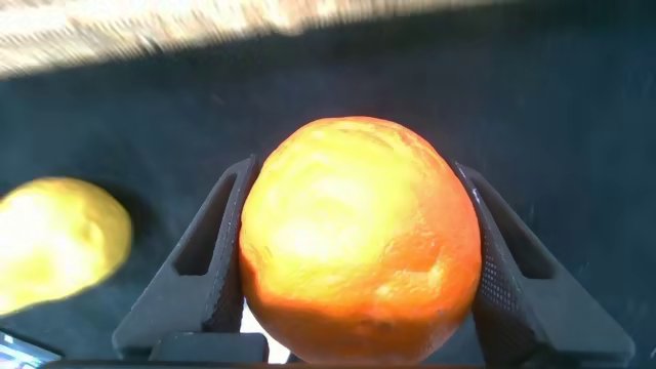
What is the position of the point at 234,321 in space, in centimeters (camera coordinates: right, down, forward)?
(-2.4, 3.4, 8.5)

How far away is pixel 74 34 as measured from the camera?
147 millimetres

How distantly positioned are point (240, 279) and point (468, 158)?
0.537 feet

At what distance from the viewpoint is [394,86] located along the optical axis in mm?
194

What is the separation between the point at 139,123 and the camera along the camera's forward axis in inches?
8.02

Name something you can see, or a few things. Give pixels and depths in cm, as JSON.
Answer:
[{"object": "orange", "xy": [359, 241], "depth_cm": 7.2}]

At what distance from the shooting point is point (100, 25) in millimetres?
140

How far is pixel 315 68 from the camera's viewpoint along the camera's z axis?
0.19m

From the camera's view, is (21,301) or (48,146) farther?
(48,146)

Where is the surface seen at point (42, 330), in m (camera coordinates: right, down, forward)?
(-0.208, 0.105, 0.242)

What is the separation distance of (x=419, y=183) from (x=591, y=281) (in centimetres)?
21.6

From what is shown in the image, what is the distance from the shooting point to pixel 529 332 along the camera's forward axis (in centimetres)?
7.0

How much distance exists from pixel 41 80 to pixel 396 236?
0.24m

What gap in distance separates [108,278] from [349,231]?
0.749 feet

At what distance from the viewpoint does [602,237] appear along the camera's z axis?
8.31 inches

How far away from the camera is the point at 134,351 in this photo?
6.4 cm

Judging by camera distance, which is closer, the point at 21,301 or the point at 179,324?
the point at 179,324

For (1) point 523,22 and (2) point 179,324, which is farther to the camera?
(1) point 523,22
